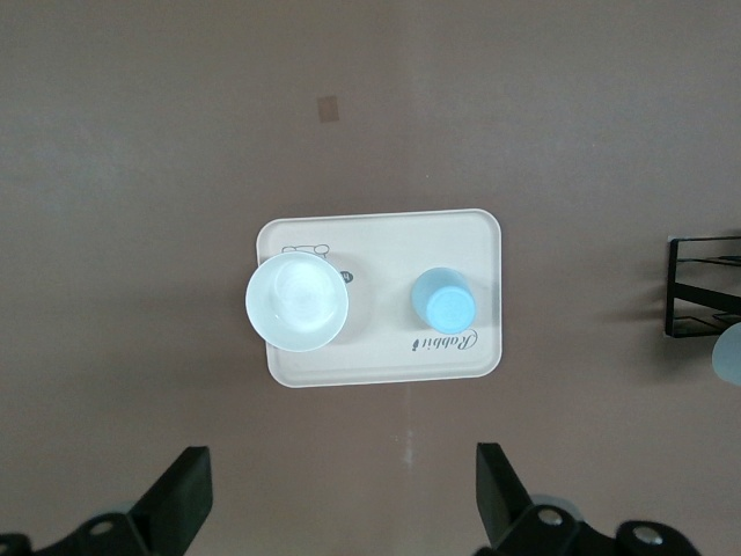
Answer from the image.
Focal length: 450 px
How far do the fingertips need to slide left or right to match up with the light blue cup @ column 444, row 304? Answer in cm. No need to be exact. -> right: 9
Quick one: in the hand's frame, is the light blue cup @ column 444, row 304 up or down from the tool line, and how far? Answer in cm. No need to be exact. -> up: 1
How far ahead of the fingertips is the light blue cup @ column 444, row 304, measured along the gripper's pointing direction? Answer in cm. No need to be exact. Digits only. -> 32
